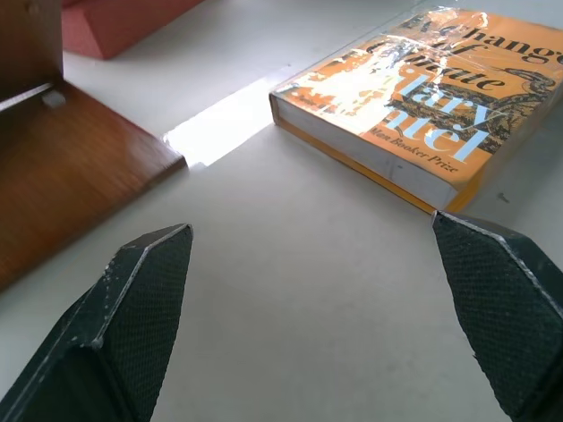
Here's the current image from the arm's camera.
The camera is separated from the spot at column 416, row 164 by 18.0 centimeters.
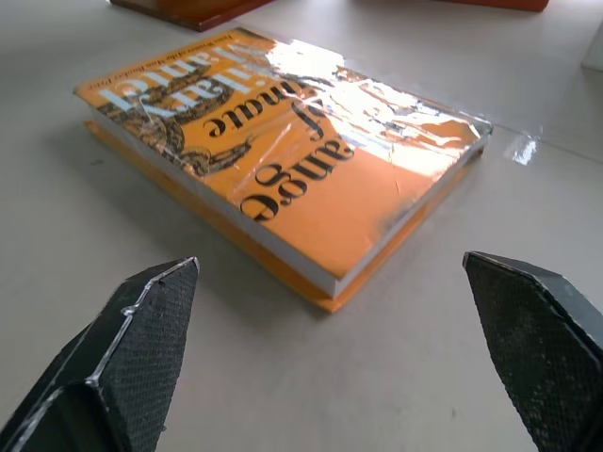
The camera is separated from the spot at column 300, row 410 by 13.3 centimeters.
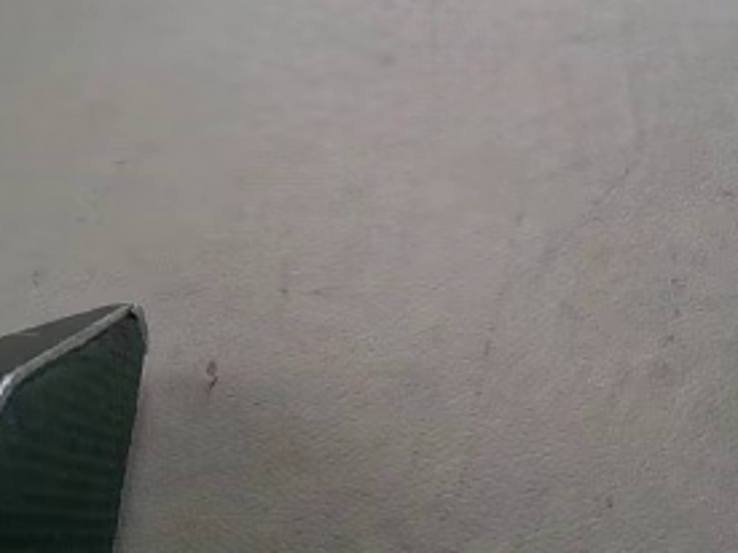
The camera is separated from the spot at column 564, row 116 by 13.1 centimeters.
